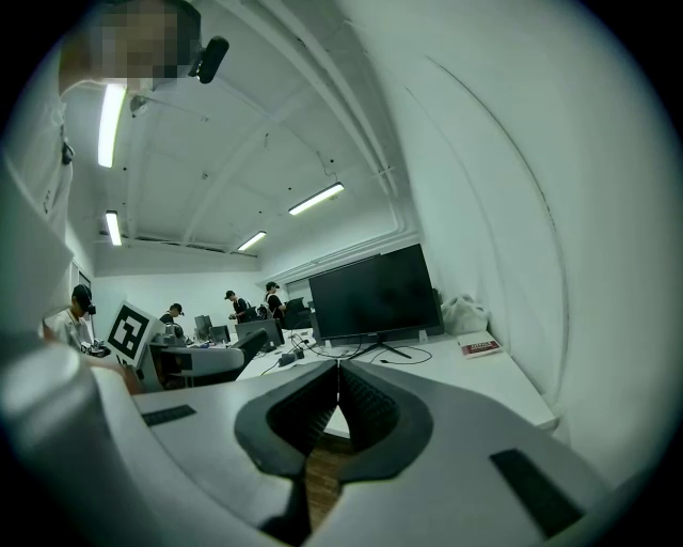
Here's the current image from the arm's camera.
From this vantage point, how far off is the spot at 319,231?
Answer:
~394.2 cm
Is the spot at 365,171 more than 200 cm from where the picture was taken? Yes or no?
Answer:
yes
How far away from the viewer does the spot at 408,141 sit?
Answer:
~123.2 cm
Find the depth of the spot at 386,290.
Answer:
~69.8 cm
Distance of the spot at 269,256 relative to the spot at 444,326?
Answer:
~501.9 cm
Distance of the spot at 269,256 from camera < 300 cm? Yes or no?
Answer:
no
